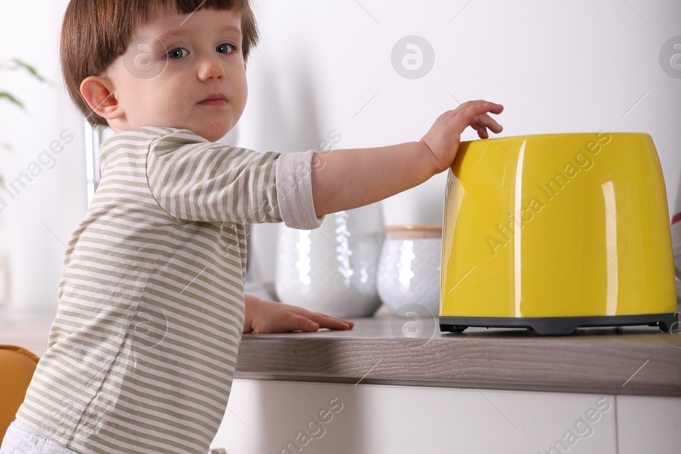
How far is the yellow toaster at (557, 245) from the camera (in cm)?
258.5
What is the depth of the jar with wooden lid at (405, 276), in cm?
309.9
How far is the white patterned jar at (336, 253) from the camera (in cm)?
320.5
